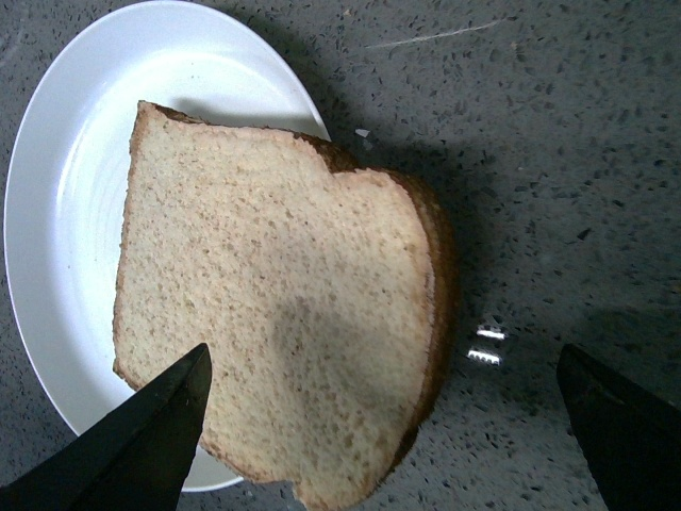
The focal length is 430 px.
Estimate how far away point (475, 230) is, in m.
0.13
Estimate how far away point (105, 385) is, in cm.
20.0
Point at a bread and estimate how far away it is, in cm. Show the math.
Location: (272, 252)
Opposite edges: (243, 475), (312, 137)
Apparent span = sqrt((312 - 243)^2 + (475 - 137)^2) = 345 px
True span: about 10.2 cm
Depth = focal length * true span / apparent span = 430 * 10.2 / 345 = 12.7 cm
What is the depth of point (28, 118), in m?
0.19
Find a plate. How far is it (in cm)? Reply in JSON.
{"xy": [181, 55], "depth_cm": 16.2}
